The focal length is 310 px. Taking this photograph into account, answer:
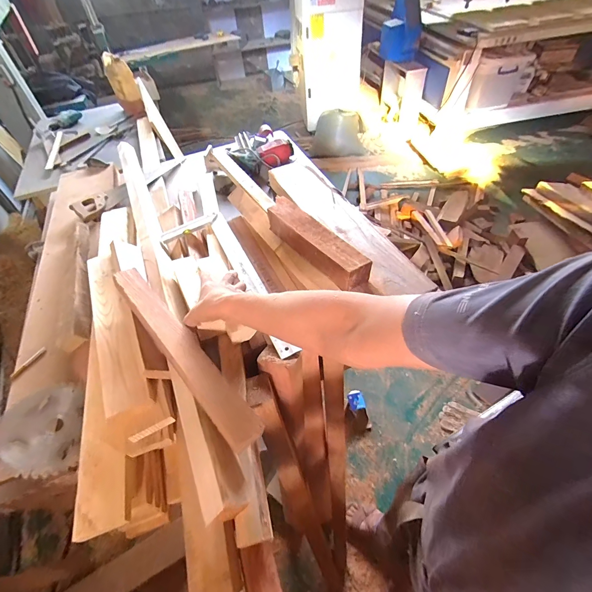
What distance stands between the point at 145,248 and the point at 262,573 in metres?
0.70

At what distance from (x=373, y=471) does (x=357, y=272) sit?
1058 mm

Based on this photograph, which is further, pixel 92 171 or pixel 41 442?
pixel 92 171

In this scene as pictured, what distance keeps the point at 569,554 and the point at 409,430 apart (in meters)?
1.32

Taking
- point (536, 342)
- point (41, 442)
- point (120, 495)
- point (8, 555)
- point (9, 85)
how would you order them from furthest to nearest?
point (9, 85), point (8, 555), point (41, 442), point (120, 495), point (536, 342)

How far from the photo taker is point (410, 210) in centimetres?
232.1

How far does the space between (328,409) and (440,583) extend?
1.350 feet

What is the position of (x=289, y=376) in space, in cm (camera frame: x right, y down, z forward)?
(-1.1, 13.8, 53.9)

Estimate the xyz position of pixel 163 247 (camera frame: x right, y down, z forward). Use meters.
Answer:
(-0.345, -0.127, 0.818)

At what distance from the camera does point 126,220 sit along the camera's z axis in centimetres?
92.9

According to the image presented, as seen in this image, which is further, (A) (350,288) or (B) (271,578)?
(A) (350,288)

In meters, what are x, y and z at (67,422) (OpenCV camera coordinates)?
(-0.429, 0.236, 0.585)

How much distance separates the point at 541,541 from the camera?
0.680 feet

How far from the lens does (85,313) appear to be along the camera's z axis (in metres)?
0.73

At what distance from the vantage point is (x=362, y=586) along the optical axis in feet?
3.45

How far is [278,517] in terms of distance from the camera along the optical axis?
1.15 metres

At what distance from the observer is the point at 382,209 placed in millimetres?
2314

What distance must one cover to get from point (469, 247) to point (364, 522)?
68.20 inches

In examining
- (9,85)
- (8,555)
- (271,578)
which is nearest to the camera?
(271,578)

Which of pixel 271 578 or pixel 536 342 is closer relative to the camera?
pixel 536 342

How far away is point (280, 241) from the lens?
0.73 m

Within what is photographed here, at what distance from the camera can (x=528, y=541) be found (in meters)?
0.22

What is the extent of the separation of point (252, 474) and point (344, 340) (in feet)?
0.86
